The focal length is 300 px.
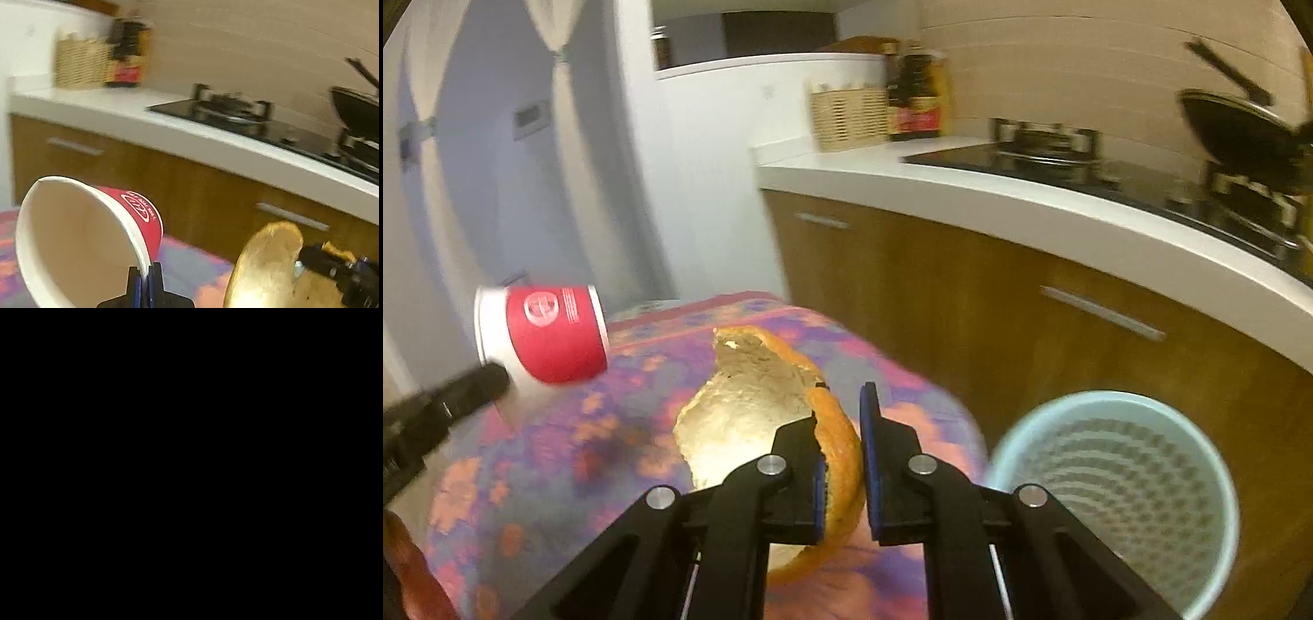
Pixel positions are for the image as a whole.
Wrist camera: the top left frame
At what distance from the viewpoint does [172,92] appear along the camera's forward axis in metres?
1.14

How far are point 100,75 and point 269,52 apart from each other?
1.922ft

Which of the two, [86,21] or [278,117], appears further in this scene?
[278,117]

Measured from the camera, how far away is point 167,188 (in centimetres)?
58.8

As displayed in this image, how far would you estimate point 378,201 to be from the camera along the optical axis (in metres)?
0.46

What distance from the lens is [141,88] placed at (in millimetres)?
1087

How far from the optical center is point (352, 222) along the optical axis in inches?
19.45

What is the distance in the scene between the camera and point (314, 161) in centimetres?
55.4

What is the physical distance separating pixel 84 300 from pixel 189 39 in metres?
1.07

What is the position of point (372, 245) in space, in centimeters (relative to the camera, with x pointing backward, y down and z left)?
(-49.0, 16.0, -36.9)

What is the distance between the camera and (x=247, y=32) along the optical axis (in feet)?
3.31

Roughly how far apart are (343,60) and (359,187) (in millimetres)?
654

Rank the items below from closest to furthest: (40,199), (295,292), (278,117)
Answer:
(40,199) → (295,292) → (278,117)

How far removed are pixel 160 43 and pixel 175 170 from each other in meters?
0.71

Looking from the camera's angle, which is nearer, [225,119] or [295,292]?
[295,292]

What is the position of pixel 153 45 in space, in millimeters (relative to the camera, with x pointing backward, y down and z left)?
(-1111, -427, 128)

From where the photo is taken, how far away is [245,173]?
522mm
